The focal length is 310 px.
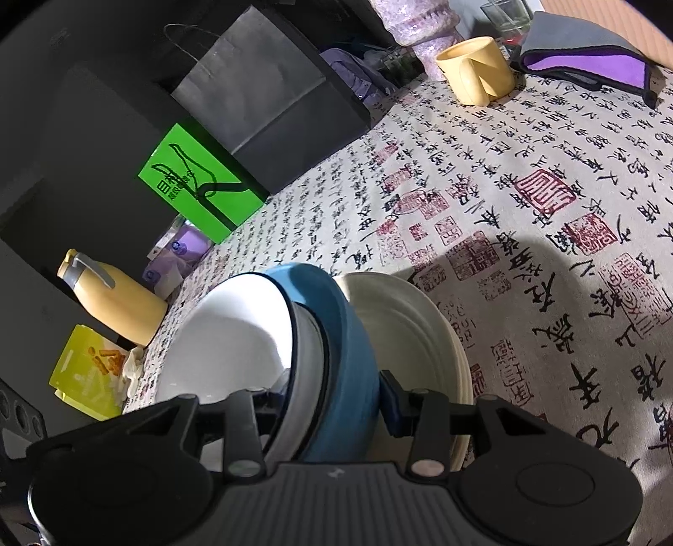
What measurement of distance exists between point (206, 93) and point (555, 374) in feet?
2.276

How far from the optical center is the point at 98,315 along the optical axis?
639 millimetres

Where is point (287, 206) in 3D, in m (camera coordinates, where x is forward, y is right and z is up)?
(0.561, -0.092, 0.182)

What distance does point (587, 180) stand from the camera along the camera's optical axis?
178mm

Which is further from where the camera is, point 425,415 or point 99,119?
point 99,119

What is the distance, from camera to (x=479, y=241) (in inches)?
8.80

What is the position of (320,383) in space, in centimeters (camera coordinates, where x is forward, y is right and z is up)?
(11.6, -0.6, -3.0)

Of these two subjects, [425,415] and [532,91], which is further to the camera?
[532,91]

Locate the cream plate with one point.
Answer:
[412,328]

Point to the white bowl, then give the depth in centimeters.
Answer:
[236,331], 17.7 centimeters

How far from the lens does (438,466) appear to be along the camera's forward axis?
2.38 inches

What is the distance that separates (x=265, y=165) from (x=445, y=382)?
607 millimetres

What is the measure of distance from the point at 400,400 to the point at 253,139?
61.8 cm

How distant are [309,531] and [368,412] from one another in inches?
3.06

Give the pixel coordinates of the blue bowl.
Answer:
[340,336]

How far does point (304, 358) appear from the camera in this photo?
11.5cm

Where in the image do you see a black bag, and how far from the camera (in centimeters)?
(269, 97), 49.1 centimeters

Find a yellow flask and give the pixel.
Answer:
(113, 303)

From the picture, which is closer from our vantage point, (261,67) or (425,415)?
(425,415)

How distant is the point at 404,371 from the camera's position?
0.572 ft

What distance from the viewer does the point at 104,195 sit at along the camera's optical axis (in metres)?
2.482

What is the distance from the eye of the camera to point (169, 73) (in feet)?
9.266
